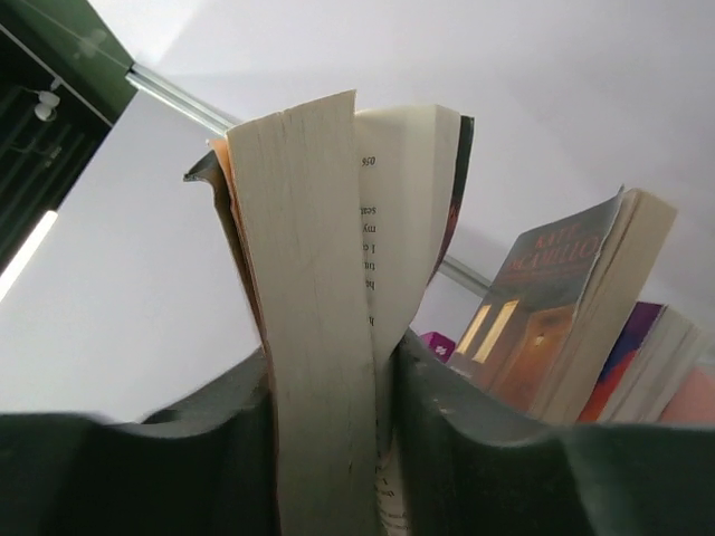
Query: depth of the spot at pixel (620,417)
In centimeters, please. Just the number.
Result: 15.3
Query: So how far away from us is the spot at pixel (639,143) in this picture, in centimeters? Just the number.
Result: 26.3
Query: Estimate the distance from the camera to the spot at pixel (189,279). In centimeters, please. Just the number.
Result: 74.3
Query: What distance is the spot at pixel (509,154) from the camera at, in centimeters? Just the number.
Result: 35.8
